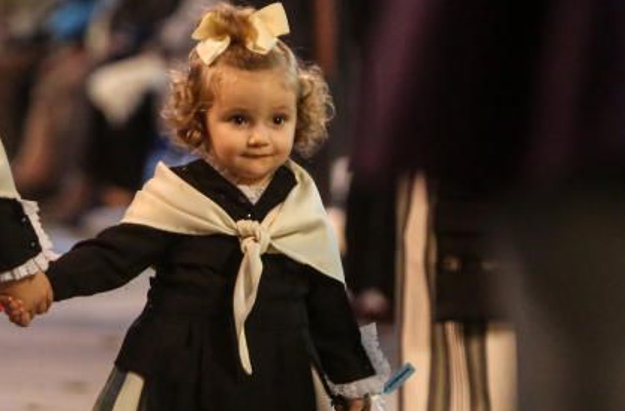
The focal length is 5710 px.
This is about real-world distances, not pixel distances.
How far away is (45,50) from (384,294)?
55.6 feet

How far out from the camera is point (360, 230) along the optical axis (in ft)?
63.1

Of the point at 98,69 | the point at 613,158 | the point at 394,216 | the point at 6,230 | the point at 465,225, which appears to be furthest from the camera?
the point at 98,69

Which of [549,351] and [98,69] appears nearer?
[549,351]

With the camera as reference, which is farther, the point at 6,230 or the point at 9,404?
the point at 9,404

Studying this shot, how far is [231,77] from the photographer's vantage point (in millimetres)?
10908

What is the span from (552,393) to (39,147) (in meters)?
30.3

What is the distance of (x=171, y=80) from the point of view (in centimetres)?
1134

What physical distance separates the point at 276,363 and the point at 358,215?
332 inches

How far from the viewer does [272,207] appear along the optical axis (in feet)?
35.8

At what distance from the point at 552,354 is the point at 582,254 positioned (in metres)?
0.10

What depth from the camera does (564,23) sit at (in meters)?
4.59

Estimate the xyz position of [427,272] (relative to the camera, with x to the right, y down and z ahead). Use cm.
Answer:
(28, 16, 1376)

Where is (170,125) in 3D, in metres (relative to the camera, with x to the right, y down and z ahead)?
(-0.28, -0.16, 11.30)

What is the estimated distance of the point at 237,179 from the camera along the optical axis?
35.9 feet

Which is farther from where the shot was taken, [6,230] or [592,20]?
[6,230]

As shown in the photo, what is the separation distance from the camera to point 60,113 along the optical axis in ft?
114

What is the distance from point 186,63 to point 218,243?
2.39ft

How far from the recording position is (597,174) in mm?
4536

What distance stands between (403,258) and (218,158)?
118 inches

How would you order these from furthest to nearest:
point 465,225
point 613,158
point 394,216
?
point 394,216, point 465,225, point 613,158

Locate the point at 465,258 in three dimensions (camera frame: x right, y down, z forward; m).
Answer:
(0.36, 0.13, 13.59)

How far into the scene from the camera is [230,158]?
10930mm
